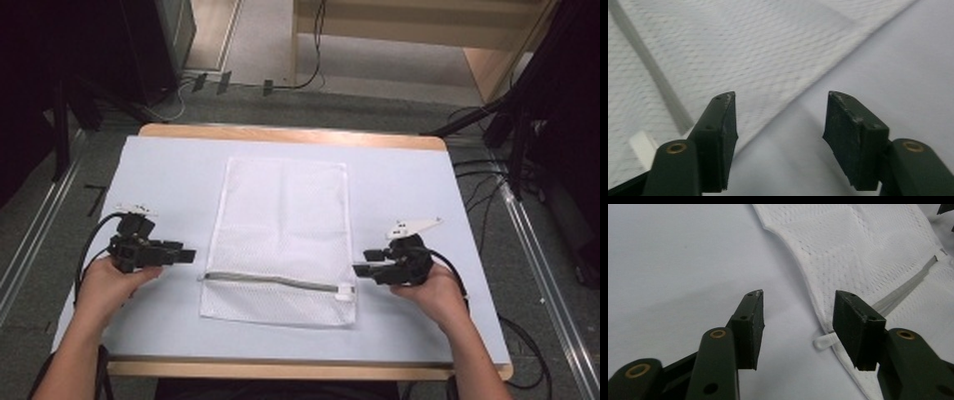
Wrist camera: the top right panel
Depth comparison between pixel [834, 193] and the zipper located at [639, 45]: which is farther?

zipper located at [639, 45]

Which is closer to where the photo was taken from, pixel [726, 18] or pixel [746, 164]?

pixel [746, 164]

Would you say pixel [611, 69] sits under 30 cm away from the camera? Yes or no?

yes

